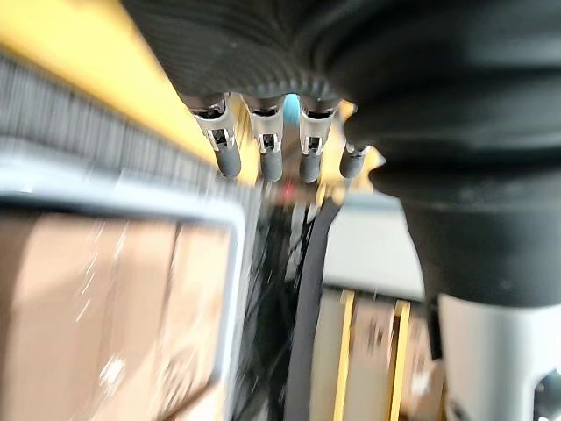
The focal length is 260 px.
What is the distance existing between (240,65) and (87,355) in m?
0.312

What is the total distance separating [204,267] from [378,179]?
1.345ft

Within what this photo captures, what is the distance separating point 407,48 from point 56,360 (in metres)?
0.328

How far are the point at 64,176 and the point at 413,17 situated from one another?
0.280 meters

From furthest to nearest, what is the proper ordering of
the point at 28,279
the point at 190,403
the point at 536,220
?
1. the point at 190,403
2. the point at 28,279
3. the point at 536,220

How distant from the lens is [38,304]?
21.2cm

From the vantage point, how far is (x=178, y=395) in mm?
406

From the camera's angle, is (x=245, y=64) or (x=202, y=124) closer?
(x=245, y=64)

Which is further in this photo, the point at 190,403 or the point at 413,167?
the point at 190,403

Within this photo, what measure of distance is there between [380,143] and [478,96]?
0.020 meters

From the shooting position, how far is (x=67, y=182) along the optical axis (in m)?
0.230

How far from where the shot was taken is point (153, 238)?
0.317m

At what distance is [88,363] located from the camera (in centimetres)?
25.7

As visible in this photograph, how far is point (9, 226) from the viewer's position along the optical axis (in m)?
0.196

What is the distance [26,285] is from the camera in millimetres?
203

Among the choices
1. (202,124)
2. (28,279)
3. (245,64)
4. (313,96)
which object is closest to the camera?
(245,64)

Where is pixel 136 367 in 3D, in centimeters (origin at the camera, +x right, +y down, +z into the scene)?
(-18.3, 17.7, 31.5)

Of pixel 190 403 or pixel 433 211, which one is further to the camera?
pixel 190 403

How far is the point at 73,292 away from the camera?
237 millimetres

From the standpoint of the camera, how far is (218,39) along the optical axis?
6.5 cm

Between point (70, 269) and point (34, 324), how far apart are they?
0.157 feet

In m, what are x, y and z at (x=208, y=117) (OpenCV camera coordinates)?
(-0.036, -0.044, 0.116)

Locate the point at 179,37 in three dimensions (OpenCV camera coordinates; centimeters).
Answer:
(-2.8, -4.5, 6.6)
